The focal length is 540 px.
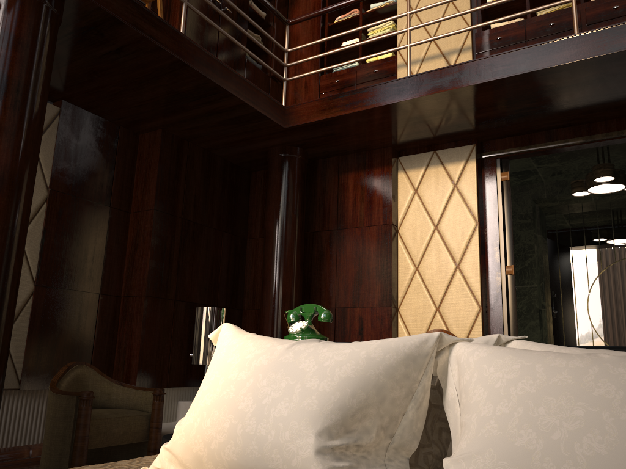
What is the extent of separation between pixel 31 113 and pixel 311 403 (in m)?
2.09

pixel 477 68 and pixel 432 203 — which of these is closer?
pixel 477 68

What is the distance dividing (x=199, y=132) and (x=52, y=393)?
6.82 ft

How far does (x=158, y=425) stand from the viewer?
9.54 feet

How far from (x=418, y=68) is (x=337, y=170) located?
102cm

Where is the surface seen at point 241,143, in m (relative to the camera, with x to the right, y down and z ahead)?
(-0.55, -0.70, 4.17)

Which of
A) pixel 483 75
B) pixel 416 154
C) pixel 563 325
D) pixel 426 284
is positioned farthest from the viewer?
pixel 563 325

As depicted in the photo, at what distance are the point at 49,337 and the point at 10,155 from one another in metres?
1.48

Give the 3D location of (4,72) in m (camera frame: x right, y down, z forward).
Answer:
(-1.30, -0.68, 2.29)

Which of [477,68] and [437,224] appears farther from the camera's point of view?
[437,224]

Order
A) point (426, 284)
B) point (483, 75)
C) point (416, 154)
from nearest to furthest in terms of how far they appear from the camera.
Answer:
point (483, 75) < point (426, 284) < point (416, 154)

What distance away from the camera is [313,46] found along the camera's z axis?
16.2ft

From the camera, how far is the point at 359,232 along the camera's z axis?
4.11 meters

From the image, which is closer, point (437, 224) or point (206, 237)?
point (437, 224)

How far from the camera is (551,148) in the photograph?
12.2 ft

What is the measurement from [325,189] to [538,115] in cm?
165

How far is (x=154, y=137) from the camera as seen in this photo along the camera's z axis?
3.96 m

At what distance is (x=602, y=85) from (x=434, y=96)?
0.95 m

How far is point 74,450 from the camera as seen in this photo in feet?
8.23

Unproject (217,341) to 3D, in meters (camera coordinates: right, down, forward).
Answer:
(-0.20, 0.23, 1.14)

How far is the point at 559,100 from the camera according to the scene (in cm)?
333

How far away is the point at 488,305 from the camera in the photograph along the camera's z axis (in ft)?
12.2

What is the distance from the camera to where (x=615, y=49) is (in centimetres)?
281
